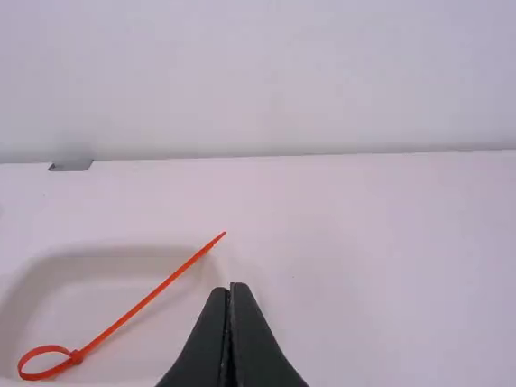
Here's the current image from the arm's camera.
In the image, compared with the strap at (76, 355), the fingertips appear higher.
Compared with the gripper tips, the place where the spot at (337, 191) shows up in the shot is higher.
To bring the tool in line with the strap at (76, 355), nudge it left.
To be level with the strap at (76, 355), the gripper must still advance 0.12 m.
